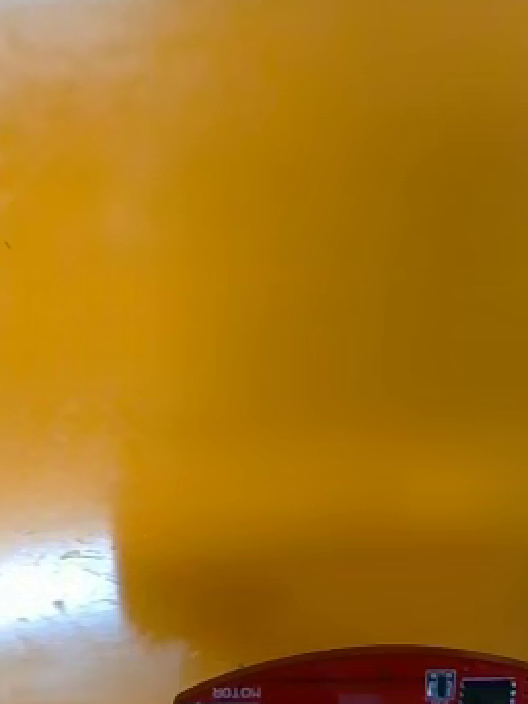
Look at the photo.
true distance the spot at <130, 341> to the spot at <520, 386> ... 0.060 m
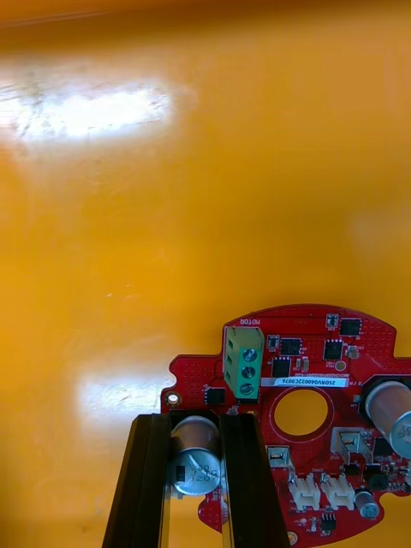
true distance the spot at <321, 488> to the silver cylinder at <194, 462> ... 0.053 m
